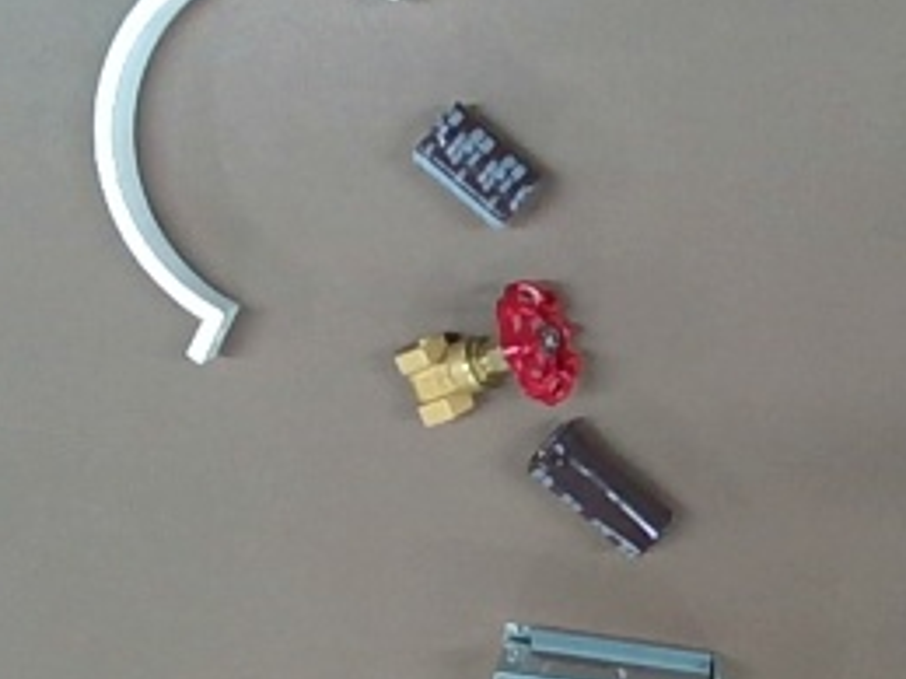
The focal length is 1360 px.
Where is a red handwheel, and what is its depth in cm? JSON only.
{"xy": [536, 330], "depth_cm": 55.0}
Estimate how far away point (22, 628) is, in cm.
64.4
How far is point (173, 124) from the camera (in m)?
0.572
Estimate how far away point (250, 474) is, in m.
0.615
